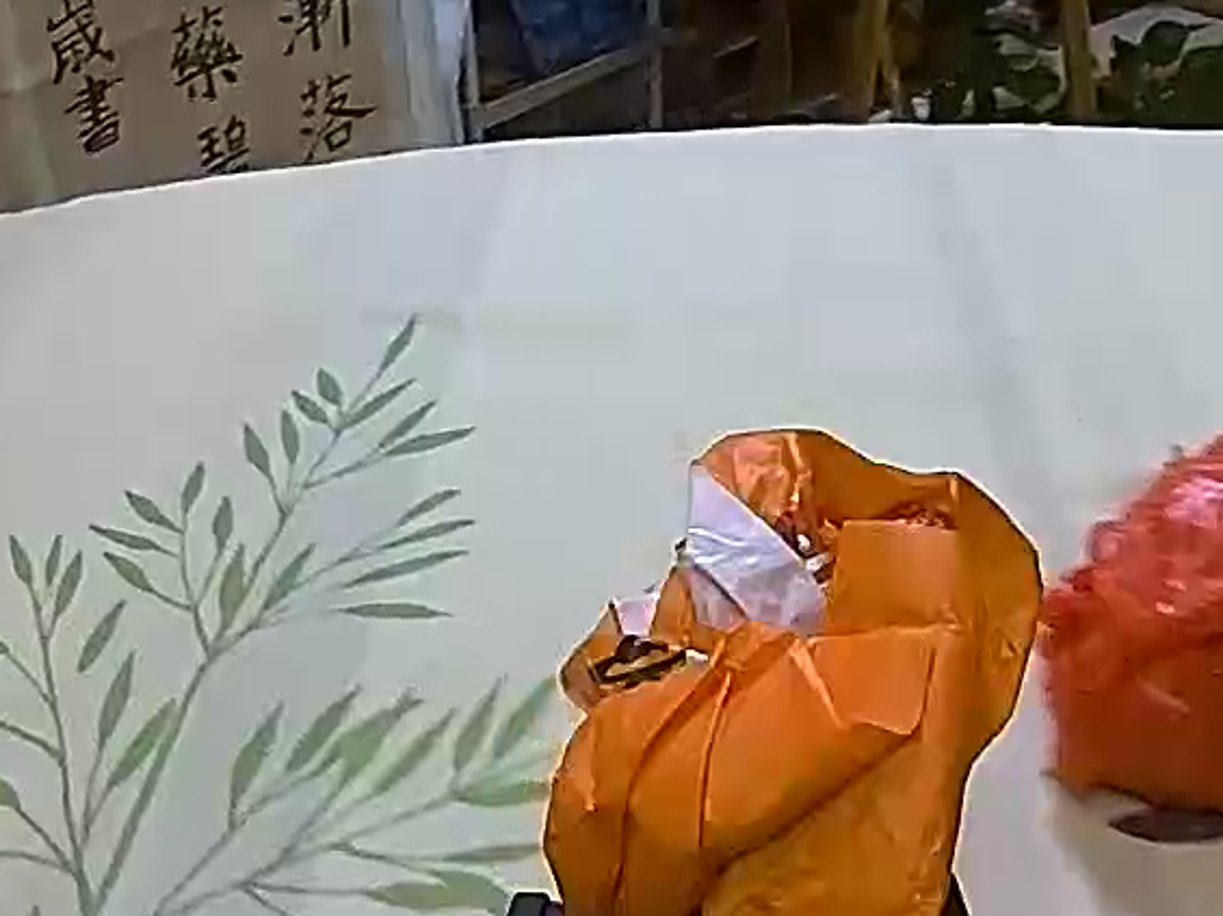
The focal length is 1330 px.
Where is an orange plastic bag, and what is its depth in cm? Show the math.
Pixel: (778, 737)
Endpoints: (552, 792), (945, 897)
Span in the image = √((945 − 552)² + (897 − 792)²) = 407 px
True span ≈ 3.5 cm
Distance from the camera = focal length × true span ÷ span in the image = 1330 × 3.5 ÷ 407 = 11.4 cm
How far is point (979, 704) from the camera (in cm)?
11.8
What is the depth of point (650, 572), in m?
0.253
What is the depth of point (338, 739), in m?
0.223
